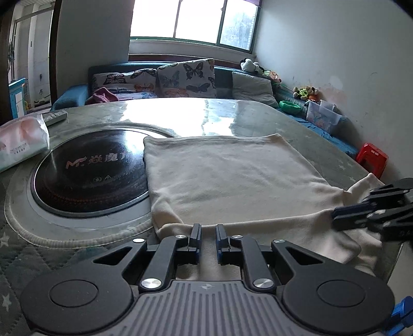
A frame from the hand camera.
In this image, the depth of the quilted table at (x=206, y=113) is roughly 0.492 m.
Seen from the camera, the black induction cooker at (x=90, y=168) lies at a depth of 0.244 m.
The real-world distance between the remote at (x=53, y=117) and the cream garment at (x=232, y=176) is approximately 0.446 m.
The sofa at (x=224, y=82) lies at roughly 2.020 m from the camera.
